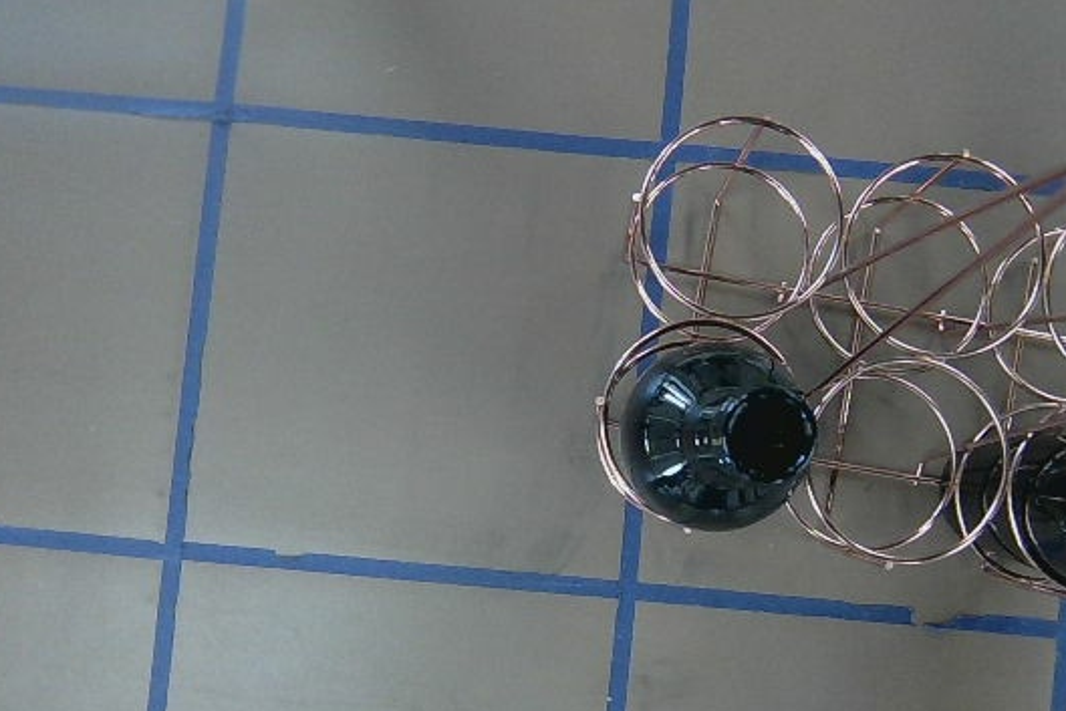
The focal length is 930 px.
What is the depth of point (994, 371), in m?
0.50
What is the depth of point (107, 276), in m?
0.50
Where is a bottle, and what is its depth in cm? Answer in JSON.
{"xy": [718, 432], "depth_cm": 25.5}
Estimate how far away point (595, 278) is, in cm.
50.4
